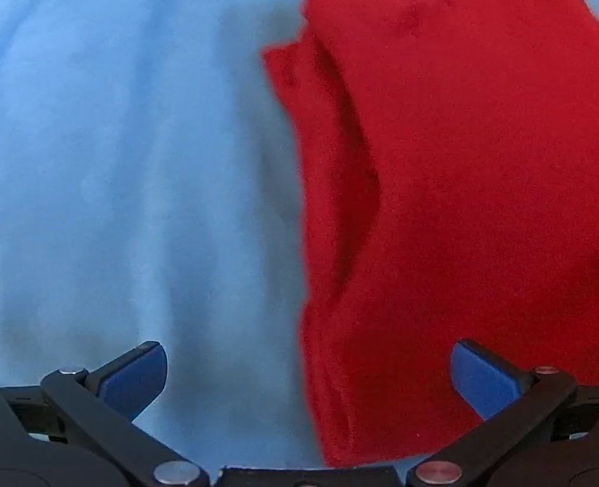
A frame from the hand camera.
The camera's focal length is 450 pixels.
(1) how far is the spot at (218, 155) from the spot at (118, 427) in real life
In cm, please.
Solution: Going straight from the spot at (118, 427) to the spot at (218, 155) covers 15.6 centimeters.
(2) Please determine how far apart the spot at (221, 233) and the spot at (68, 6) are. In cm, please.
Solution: The distance of the spot at (221, 233) from the spot at (68, 6) is about 24.7 centimeters.
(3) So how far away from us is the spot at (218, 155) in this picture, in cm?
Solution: The depth of the spot at (218, 155) is 20.9 centimeters.
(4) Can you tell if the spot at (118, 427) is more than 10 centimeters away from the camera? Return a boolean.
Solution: false
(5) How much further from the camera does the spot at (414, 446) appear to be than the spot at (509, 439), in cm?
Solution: The spot at (414, 446) sits deeper in the scene than the spot at (509, 439), by 7.3 centimeters.
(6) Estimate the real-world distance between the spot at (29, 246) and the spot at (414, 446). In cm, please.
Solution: Taking depth into account, the spot at (29, 246) and the spot at (414, 446) are 19.2 centimeters apart.
